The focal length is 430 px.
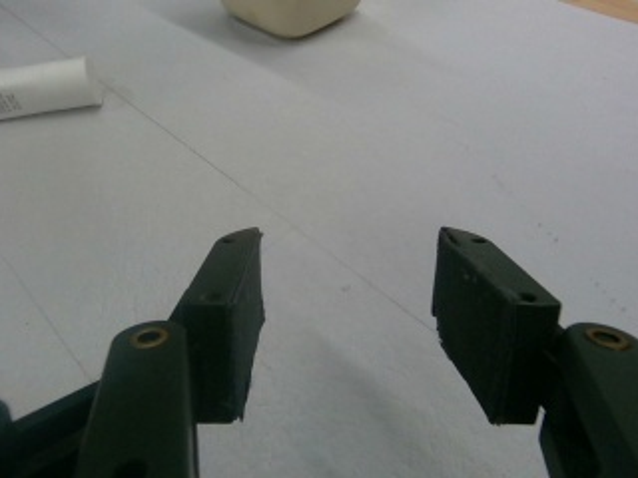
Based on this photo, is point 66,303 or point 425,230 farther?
point 425,230

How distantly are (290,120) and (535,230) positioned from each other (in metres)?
0.128

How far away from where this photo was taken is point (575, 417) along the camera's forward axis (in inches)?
2.58

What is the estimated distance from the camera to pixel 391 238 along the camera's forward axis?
0.583ft

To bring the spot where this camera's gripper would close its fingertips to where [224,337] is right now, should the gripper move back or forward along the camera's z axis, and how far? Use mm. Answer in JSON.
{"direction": "back", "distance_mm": 38}

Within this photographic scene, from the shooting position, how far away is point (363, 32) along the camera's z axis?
0.289 m

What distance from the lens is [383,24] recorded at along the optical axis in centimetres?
29.8

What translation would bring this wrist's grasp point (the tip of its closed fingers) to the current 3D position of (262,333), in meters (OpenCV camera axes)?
(-0.026, 0.024, 0.037)

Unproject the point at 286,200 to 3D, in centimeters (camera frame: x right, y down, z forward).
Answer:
(-1.5, -1.7, 19.0)

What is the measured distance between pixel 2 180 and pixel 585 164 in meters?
0.274

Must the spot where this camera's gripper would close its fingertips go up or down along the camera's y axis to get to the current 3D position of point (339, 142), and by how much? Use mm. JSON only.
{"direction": "up", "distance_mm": 57}

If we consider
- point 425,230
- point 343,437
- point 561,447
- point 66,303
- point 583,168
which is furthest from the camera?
point 583,168

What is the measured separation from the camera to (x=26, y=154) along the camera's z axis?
0.206m

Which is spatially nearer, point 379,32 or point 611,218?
point 611,218

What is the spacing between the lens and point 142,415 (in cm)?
5.4

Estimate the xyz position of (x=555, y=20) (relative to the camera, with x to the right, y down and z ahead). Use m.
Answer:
(0.166, -0.154, 0.306)

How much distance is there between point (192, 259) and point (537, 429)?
13.1 centimetres

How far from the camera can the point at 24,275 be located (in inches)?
6.39

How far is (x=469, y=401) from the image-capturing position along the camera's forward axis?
0.136 meters

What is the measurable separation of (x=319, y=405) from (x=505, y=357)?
0.244 feet

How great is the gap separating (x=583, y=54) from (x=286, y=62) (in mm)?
188

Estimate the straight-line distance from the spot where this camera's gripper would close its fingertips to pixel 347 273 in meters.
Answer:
0.054

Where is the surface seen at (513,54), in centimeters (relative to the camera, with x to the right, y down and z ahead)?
(12.3, -11.6, 27.5)

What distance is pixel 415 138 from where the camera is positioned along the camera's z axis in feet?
0.717

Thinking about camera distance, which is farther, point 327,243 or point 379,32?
point 379,32

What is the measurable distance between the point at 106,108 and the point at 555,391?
0.790 feet

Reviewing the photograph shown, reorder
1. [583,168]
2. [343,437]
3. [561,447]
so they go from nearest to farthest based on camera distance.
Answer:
[561,447] < [343,437] < [583,168]
